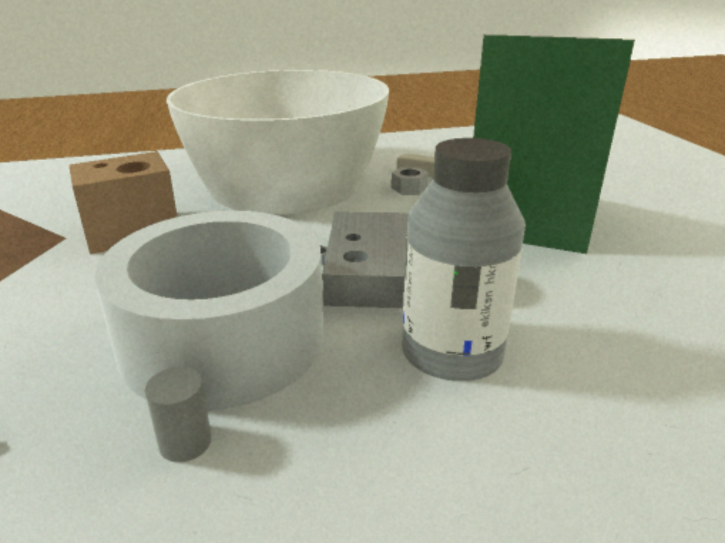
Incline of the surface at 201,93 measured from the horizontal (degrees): 82
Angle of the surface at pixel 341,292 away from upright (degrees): 0
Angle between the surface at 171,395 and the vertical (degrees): 89
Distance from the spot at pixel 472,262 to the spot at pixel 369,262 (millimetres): 92
